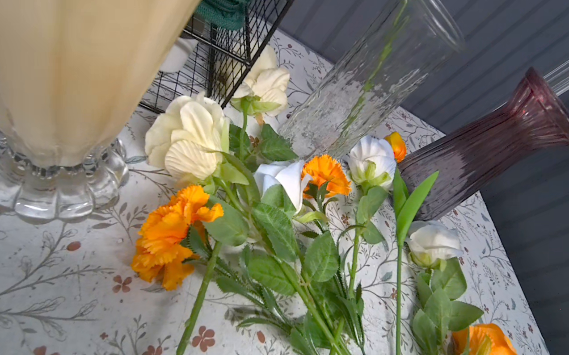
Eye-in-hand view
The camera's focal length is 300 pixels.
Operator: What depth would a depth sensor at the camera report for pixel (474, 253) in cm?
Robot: 52.2
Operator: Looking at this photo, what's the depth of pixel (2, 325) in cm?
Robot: 16.1
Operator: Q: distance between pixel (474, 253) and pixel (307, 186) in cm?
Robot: 39.8
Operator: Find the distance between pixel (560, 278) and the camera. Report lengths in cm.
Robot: 55.3
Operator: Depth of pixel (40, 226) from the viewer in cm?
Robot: 19.5
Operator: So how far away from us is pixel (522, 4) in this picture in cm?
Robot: 53.4
